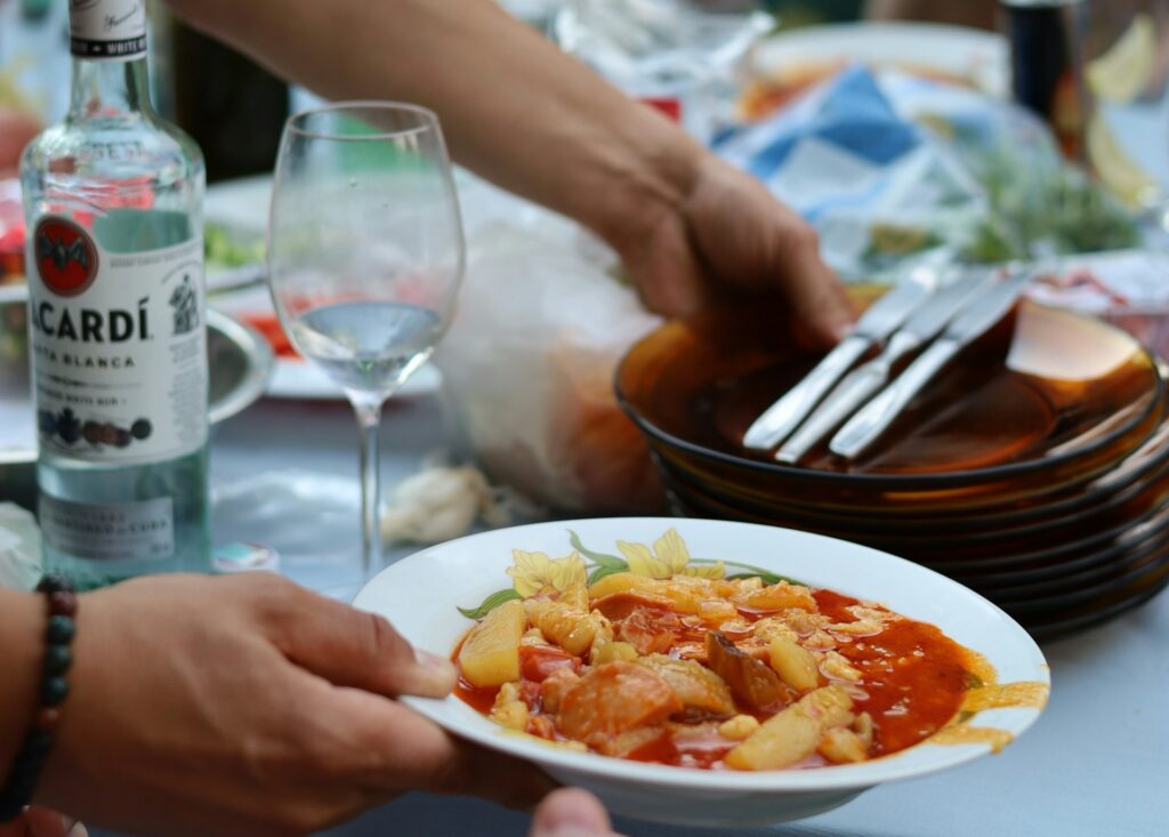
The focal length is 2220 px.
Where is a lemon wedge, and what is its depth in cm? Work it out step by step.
Location: (1118, 166)
Edge pixels: (1088, 121), (1146, 206)
Apparent span = √((1146 − 1088)² + (206 − 121)²) = 103 px
True span ≈ 6.5 cm
Distance from the camera = focal length × true span ÷ apparent span = 2220 × 6.5 ÷ 103 = 140.1 cm
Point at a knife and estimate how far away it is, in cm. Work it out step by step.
Location: (885, 361)
Edge pixels: (780, 459), (985, 270)
Apparent span = √((985 − 780)² + (459 − 270)²) = 279 px
True span ≈ 12.4 cm
Distance from the camera = focal length × true span ÷ apparent span = 2220 × 12.4 ÷ 279 = 98.7 cm
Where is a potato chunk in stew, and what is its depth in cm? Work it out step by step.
Location: (792, 731)
Edge pixels: (727, 766), (848, 697)
Apparent span = √((848 − 727)² + (766 − 697)²) = 139 px
True span ≈ 4.5 cm
Distance from the camera = focal length × true span ÷ apparent span = 2220 × 4.5 ÷ 139 = 71.9 cm
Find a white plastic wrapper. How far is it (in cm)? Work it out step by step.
Location: (545, 362)
Edge pixels: (486, 187), (585, 509)
Apparent span = √((585 − 486)² + (509 − 187)²) = 337 px
True span ≈ 15.6 cm
Distance from the camera = focal length × true span ÷ apparent span = 2220 × 15.6 ÷ 337 = 102.8 cm
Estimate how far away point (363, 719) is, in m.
0.702
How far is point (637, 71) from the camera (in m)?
1.434
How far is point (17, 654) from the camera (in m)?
0.705
